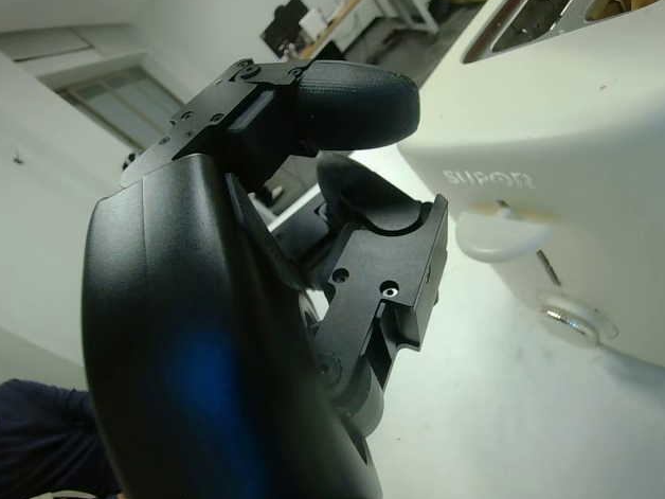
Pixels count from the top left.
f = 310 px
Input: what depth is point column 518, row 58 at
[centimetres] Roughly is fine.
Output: Roughly 12 cm.
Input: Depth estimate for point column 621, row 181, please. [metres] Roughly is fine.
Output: It's roughly 0.09 m from the lens.
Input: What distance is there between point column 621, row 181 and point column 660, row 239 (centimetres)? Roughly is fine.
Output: Just about 3 cm.
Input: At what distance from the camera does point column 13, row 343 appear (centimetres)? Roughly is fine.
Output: The depth is 124 cm.
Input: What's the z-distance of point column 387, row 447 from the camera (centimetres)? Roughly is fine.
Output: Approximately 24 cm.
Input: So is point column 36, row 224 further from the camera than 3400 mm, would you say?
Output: No
